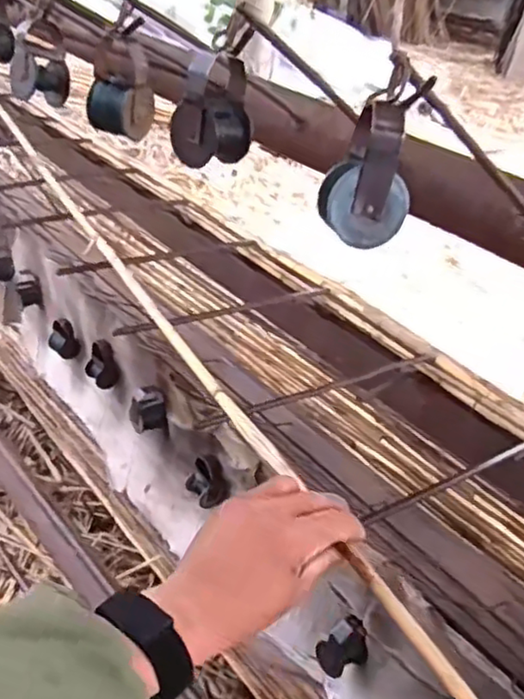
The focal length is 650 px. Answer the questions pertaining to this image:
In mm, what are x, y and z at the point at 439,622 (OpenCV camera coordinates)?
(179, 277, 640)

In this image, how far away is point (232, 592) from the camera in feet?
1.148

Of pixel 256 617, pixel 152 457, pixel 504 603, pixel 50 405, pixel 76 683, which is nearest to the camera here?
pixel 76 683

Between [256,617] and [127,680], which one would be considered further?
[256,617]

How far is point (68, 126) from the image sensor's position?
1.328m

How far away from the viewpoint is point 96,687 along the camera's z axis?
0.286m

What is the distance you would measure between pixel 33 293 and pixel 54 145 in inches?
12.20

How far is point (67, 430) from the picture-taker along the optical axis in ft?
5.669

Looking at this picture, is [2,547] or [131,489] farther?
[2,547]

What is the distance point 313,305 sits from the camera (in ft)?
2.685

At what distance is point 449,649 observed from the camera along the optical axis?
62.8 centimetres

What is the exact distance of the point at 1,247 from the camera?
1.535 m

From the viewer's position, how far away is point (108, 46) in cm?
61.4

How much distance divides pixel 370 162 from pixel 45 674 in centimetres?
31.9

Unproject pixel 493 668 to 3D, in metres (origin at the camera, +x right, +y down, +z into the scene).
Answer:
(0.218, 0.300, 0.592)

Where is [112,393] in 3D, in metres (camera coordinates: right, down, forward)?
(-0.273, 0.083, 1.178)

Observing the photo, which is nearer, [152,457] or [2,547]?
[152,457]

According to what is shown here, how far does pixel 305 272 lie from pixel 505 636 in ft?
1.665

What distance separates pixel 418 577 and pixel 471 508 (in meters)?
0.257

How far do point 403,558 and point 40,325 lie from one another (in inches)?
39.47

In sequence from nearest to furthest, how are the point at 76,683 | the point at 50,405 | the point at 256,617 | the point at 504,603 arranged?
the point at 76,683, the point at 256,617, the point at 504,603, the point at 50,405

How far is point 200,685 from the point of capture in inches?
47.08

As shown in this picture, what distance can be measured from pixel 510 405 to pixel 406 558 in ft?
0.617
